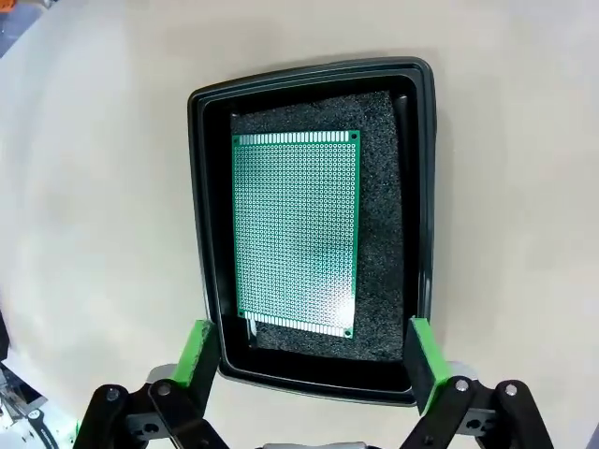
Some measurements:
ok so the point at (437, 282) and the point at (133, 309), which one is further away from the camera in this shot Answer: point at (133, 309)
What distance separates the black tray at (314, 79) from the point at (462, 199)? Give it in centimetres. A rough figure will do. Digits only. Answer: 10
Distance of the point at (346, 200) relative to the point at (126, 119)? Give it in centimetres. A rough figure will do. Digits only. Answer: 19
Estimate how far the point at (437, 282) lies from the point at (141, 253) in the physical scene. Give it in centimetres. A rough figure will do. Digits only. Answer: 23
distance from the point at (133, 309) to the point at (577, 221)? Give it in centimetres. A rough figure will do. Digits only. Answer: 35
